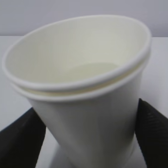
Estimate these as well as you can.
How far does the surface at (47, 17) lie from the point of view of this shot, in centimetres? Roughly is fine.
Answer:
33 centimetres.
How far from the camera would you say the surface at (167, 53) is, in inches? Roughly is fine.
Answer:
9 inches.
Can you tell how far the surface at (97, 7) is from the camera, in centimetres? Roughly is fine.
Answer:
28 centimetres.
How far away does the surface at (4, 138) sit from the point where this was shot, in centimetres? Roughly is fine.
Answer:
8 centimetres.
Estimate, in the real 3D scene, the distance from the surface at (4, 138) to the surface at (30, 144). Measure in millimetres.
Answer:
21 millimetres.
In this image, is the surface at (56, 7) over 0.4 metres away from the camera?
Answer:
No.
